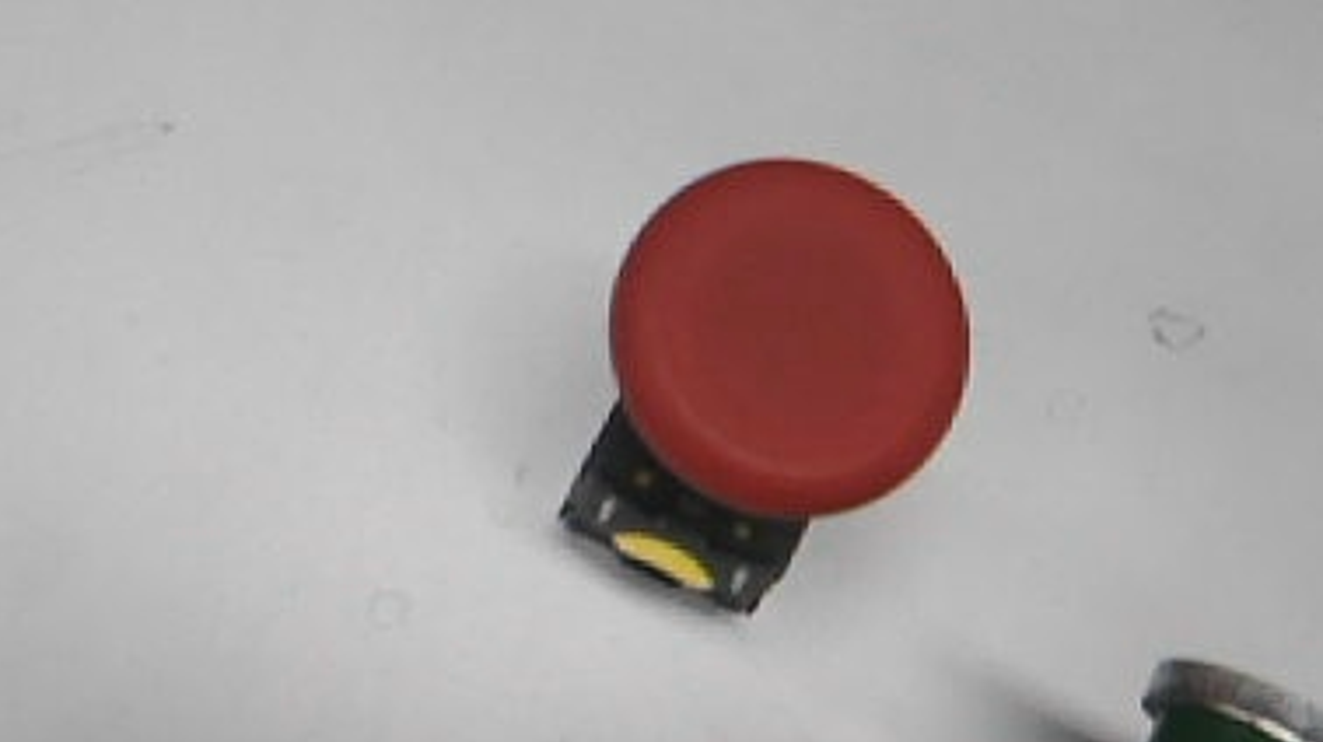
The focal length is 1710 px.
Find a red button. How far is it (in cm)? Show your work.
Position in the image: (792, 313)
Edges: (791, 162), (791, 516)
Span in pixels = 516 − 162 = 354 px
Real span ≈ 3.9 cm
Distance from the camera = focal length × real span / span in pixels = 1710 × 3.9 / 354 = 18.8 cm
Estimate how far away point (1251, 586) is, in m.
0.270
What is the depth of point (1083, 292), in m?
0.273
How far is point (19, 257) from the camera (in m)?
0.234
